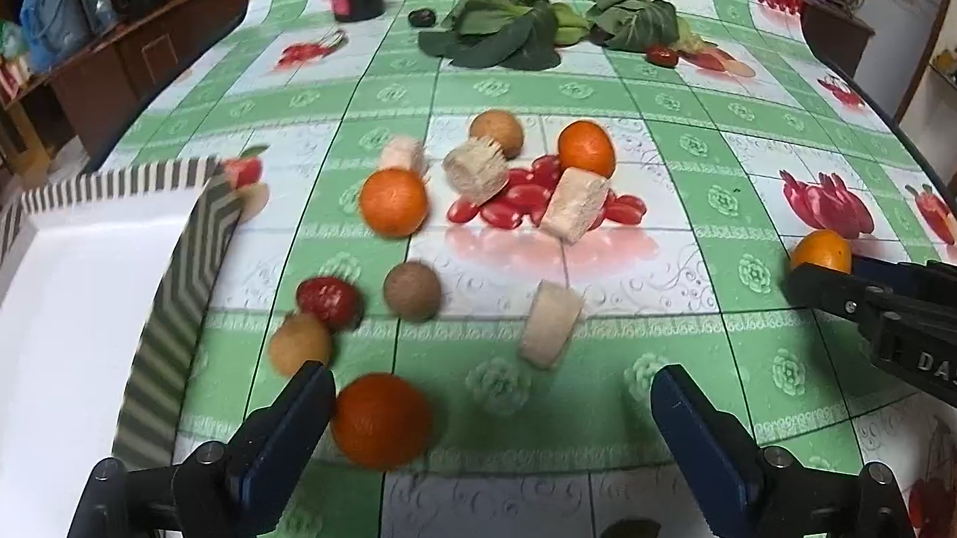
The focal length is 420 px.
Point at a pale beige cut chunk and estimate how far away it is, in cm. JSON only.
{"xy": [555, 308], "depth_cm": 13.4}
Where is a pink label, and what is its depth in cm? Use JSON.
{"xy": [341, 3], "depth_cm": 35.0}
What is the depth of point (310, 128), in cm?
24.2
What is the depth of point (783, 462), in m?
0.061
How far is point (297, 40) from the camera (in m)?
0.348
